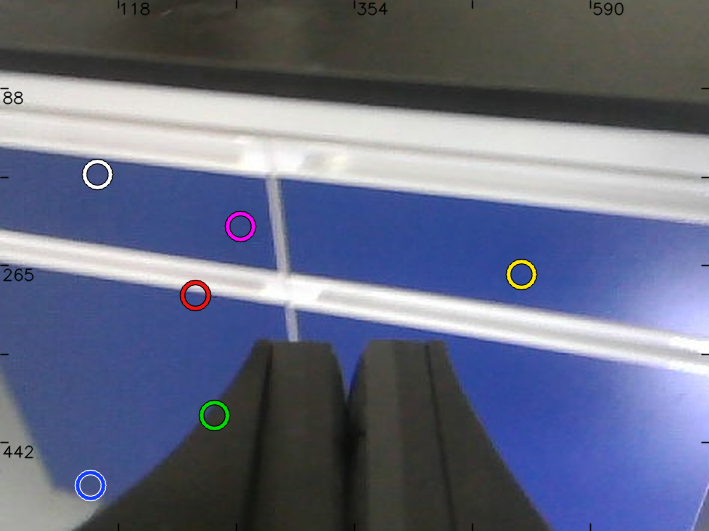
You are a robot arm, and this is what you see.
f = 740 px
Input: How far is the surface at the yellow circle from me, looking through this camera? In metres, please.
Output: 0.613 m
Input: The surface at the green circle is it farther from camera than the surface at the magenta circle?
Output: No
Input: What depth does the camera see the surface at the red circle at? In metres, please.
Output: 0.750 m
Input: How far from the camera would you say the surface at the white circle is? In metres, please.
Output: 0.676 m
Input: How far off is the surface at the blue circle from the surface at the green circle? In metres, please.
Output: 1.239 m
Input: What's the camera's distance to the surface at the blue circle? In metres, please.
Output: 1.219 m
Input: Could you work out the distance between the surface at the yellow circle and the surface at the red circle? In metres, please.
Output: 0.329 m
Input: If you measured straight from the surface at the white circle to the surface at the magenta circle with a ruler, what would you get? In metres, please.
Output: 0.141 m
